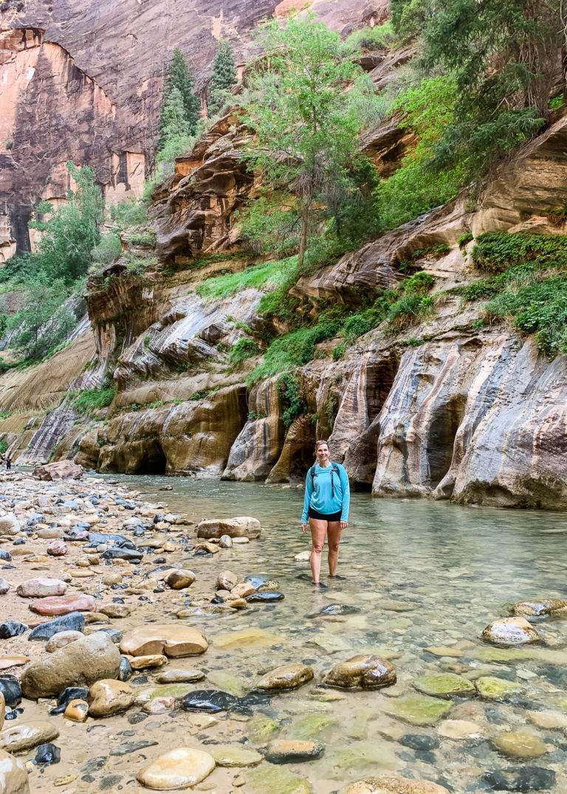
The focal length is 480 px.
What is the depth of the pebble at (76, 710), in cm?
242.5
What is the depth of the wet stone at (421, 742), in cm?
212.1
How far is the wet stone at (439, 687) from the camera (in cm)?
262.1
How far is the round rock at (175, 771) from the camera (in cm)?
194.6
